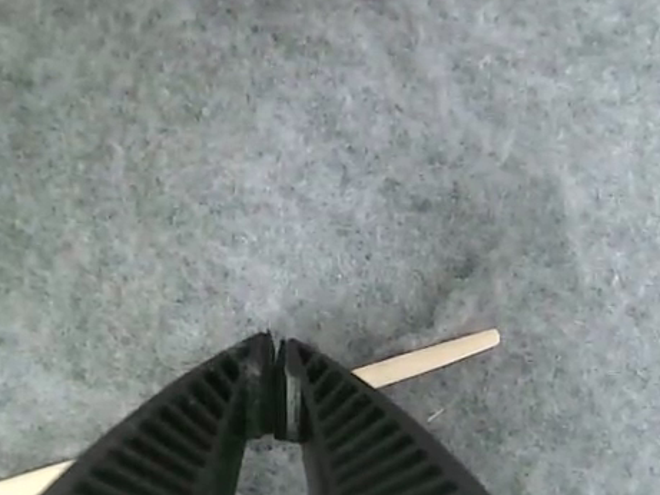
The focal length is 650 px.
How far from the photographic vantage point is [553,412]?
0.17 m

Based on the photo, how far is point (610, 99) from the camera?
0.645 feet

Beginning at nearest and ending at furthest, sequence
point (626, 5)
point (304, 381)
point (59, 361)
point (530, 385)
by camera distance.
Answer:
1. point (304, 381)
2. point (59, 361)
3. point (530, 385)
4. point (626, 5)

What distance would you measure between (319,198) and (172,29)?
56 mm

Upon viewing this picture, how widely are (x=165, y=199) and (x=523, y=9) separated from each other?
119 millimetres

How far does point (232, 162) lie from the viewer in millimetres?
159

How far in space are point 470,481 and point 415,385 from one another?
0.229 feet

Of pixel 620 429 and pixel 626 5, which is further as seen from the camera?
pixel 626 5

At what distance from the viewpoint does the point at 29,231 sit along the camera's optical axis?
0.14 meters

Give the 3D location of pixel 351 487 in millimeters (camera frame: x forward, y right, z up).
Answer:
(92, 3, -34)

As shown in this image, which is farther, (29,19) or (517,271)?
(517,271)

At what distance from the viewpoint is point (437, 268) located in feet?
0.56

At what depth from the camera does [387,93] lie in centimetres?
17.5

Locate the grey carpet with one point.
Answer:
(496, 165)

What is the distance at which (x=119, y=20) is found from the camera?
0.16 meters

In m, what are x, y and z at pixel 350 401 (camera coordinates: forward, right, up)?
(0.111, 0.003, -0.026)

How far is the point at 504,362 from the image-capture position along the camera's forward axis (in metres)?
0.17

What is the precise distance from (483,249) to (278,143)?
0.200 feet
